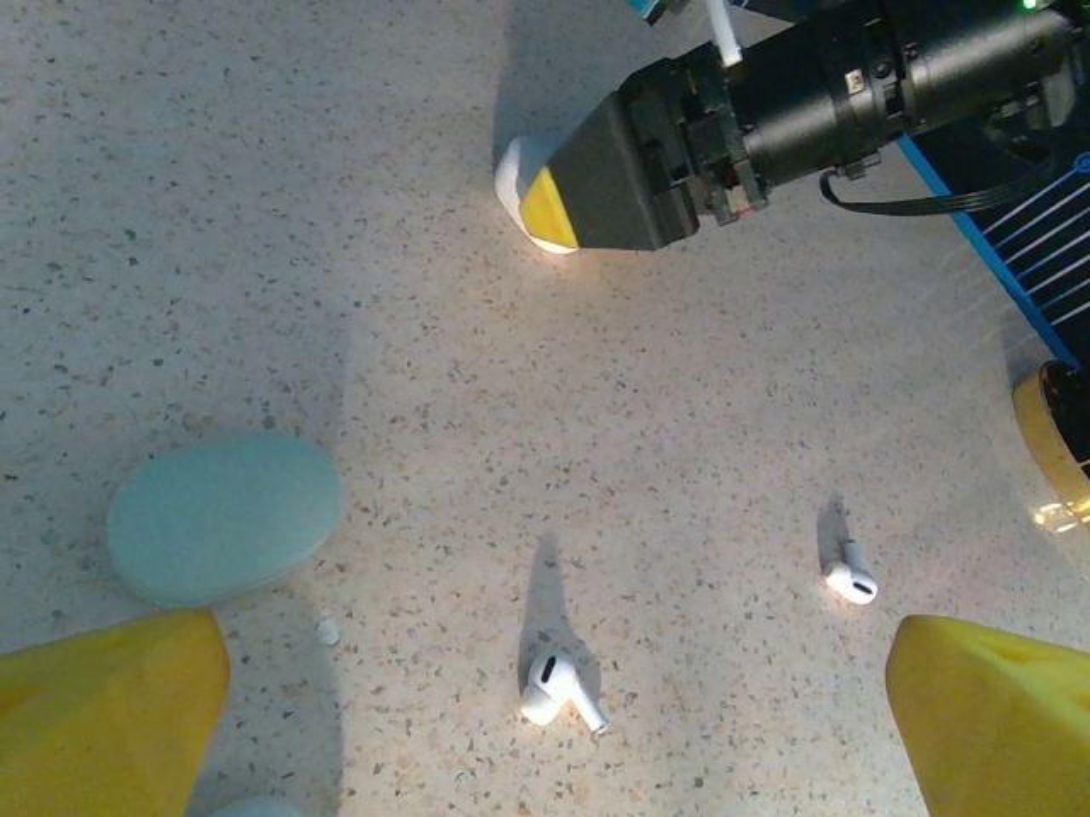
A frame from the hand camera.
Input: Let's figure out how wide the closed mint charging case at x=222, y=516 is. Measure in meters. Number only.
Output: 0.042
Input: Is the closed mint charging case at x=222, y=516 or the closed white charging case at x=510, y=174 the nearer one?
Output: closed mint charging case
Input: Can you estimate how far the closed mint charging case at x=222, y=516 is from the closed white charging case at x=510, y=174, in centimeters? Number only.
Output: 20.7
